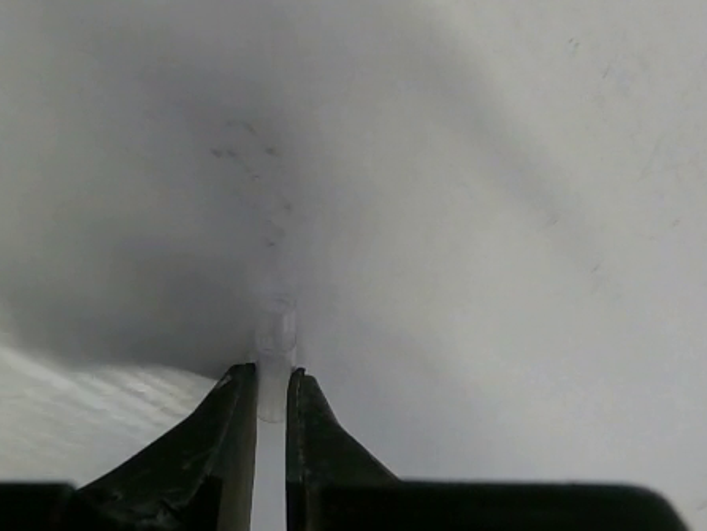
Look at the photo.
d(pixel <625, 398>, pixel <471, 414>) (cm): 6.5
pixel <625, 398> or pixel <319, 262> nearer camera: pixel <319, 262>
pixel <471, 414> z-depth (cm): 19.1
farther item, pixel <431, 404> vs pixel <103, 67>: pixel <431, 404>
pixel <604, 202> depth value (cm): 17.4
pixel <26, 195> distance from lens (cm): 11.2
